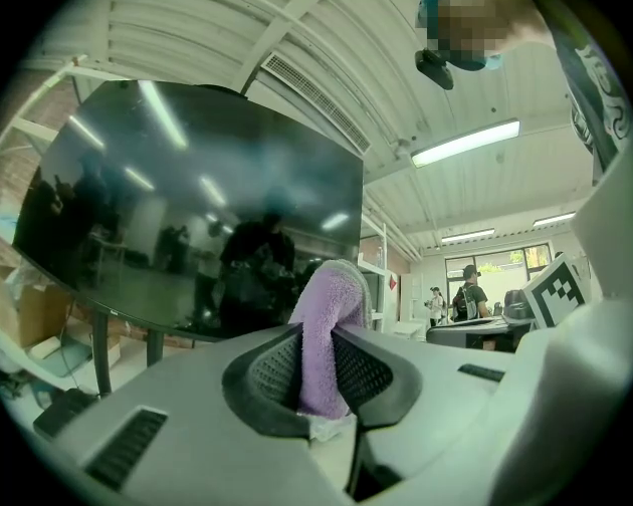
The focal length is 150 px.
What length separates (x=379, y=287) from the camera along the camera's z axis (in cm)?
171.4

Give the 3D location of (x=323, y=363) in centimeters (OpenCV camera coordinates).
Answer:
(0.4, 7.6, 9.0)

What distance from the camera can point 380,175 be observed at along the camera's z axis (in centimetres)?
201.8

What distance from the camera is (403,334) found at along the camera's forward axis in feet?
6.830

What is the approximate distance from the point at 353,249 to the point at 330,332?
1.448 ft

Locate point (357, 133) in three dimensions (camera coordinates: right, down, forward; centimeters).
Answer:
(43.9, -129.9, 135.3)

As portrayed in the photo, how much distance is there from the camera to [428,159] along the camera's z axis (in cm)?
126.8

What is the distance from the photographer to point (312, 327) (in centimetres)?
9.7

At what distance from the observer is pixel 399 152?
1.310 m

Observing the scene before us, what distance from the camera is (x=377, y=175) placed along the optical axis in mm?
2050

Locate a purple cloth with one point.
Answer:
(328, 297)

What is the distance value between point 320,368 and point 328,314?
39 mm

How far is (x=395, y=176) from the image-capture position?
192.0 centimetres
